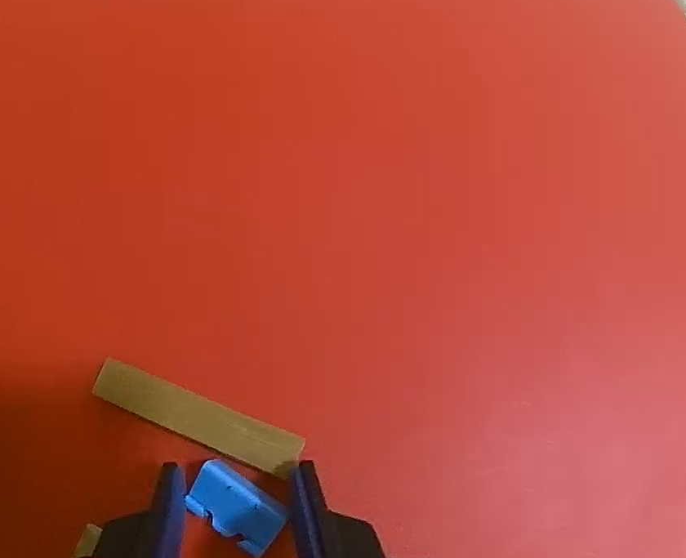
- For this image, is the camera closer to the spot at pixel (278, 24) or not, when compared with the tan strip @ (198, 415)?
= no
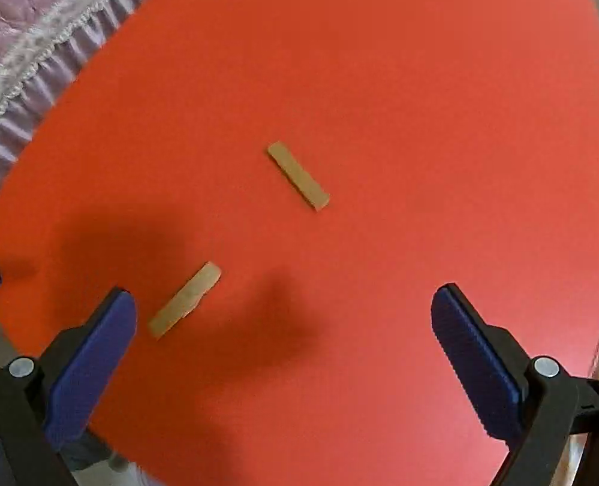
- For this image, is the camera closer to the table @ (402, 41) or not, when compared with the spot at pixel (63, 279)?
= no
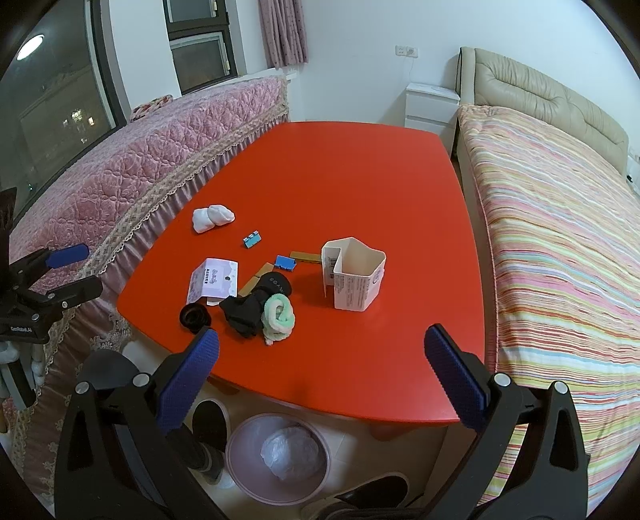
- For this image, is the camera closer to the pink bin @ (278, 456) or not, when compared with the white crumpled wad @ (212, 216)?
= no
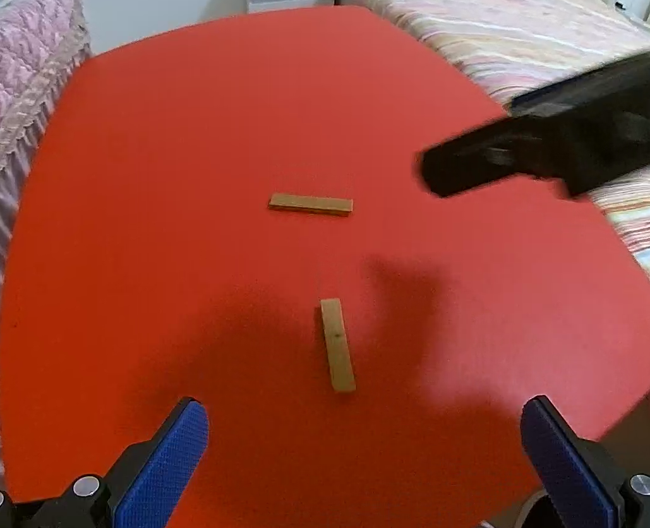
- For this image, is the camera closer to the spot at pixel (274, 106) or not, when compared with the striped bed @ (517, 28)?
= yes
